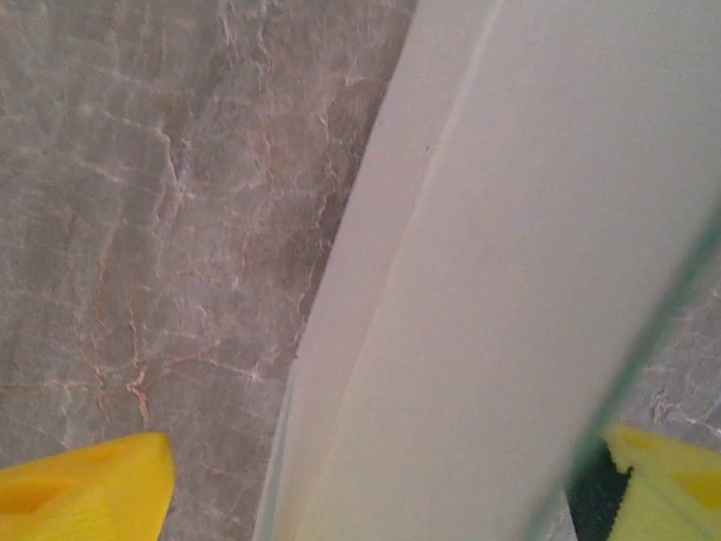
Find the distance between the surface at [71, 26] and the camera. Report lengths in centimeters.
Its depth is about 15.9 centimeters.
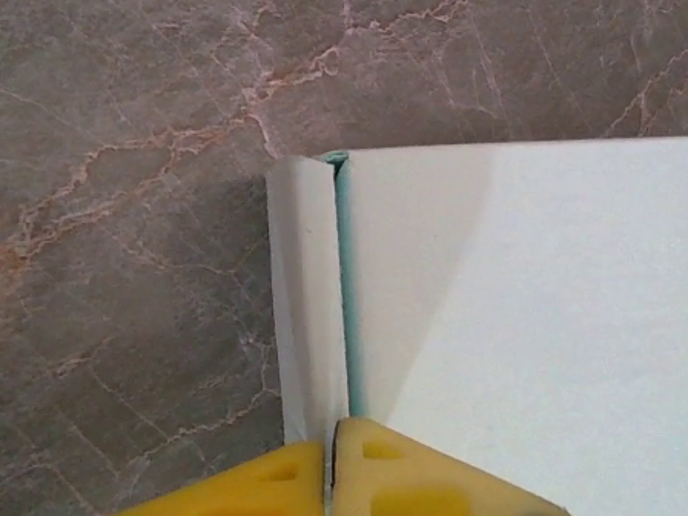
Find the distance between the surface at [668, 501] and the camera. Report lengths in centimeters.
Its depth is about 15.5 centimeters.
